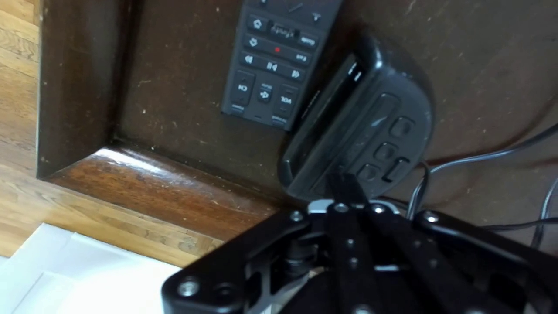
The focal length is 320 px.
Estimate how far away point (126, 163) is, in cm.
21.5
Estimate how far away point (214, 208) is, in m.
0.223
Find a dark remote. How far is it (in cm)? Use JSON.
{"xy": [284, 27], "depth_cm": 15.4}
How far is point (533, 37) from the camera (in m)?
0.172
